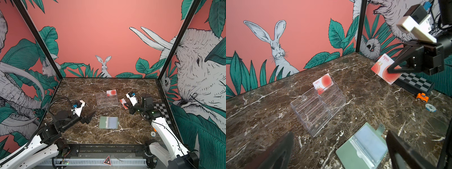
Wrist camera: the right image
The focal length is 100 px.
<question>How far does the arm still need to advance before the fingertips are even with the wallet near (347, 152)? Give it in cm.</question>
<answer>11.4 cm.</answer>
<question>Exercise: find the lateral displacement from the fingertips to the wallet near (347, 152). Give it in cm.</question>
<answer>Right by 2.8 cm.</answer>
